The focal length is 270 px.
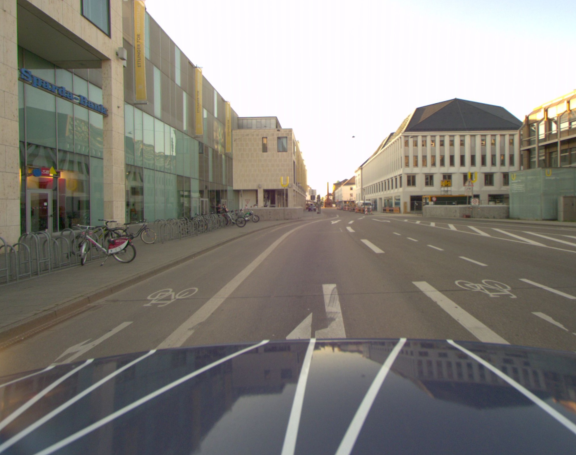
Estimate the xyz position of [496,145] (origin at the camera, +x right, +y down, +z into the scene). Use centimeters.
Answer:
(3391, -1314, 3910)

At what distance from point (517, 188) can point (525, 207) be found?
6.22 ft

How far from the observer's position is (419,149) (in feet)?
133

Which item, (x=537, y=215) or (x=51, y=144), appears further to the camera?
(x=537, y=215)

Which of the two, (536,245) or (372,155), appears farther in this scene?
(372,155)

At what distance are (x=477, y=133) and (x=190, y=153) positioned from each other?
42.8 meters

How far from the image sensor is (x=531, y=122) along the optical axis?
29.1m

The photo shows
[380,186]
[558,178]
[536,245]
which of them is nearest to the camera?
[536,245]

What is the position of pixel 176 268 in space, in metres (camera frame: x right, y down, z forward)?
(-2.93, 1.06, 7.60)

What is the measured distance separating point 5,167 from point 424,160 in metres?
50.9

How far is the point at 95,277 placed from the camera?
6.81m

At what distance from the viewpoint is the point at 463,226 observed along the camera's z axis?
15.6m

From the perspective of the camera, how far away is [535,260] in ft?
20.6

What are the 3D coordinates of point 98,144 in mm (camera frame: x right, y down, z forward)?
(-11852, -5335, 17790)

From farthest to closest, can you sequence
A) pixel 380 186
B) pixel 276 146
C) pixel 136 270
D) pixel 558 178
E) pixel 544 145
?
pixel 380 186, pixel 276 146, pixel 544 145, pixel 558 178, pixel 136 270

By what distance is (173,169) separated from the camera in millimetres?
26339

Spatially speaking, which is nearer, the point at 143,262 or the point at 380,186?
the point at 143,262

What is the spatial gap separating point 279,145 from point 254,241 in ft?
110

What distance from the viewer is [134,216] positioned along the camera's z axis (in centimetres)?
2767

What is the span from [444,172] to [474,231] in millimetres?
33600

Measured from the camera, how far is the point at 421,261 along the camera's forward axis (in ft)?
22.4

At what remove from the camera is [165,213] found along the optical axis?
82.9 ft

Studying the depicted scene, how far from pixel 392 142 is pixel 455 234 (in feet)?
130
